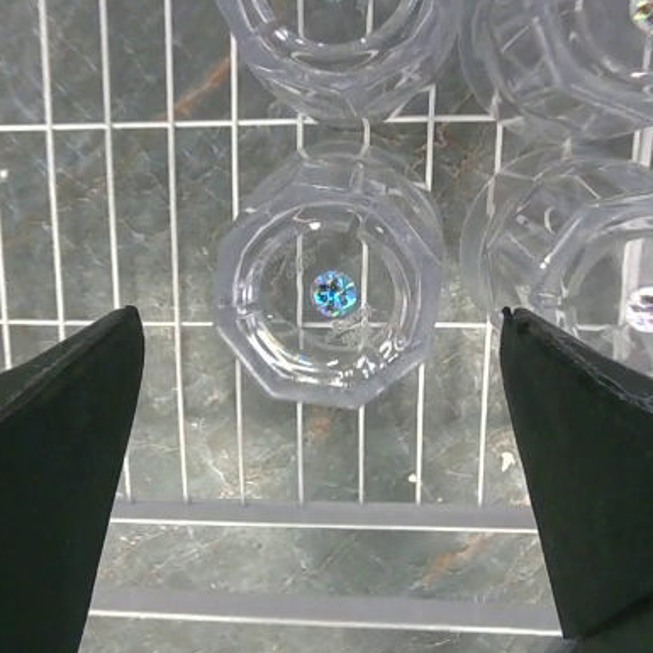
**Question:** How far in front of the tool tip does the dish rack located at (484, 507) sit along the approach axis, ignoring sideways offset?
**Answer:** ~3.2 cm.

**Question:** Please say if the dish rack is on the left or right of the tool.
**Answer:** Right.

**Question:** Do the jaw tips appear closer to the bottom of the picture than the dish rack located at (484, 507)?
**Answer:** No.

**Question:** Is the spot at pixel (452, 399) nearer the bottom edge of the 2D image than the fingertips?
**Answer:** Yes.

